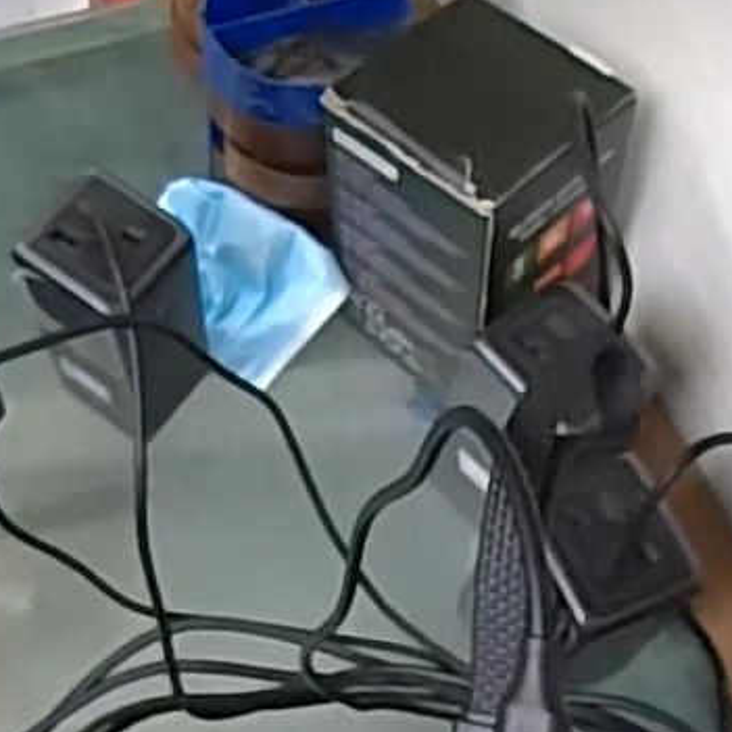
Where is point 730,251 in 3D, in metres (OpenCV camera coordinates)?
(0.137, -0.044, 0.494)

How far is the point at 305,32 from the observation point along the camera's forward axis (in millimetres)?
522

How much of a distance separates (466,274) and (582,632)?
142 millimetres

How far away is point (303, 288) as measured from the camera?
1.825 ft

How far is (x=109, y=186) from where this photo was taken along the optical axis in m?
0.468

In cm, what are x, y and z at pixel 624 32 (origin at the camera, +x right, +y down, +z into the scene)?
(10.3, -13.4, 51.6)

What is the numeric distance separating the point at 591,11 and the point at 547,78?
0.073 metres

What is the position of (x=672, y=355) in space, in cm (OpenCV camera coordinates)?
(13.3, -0.5, 57.1)

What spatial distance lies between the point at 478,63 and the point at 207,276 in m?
0.166

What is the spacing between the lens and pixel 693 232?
1.696 ft

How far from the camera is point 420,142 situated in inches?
18.16

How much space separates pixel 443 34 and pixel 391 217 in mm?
73

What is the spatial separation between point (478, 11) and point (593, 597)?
0.227 m

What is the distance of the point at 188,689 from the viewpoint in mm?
433

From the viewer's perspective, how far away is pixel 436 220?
1.572 feet

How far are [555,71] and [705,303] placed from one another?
117mm

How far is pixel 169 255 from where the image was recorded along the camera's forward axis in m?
0.455

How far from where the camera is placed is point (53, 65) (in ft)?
2.166
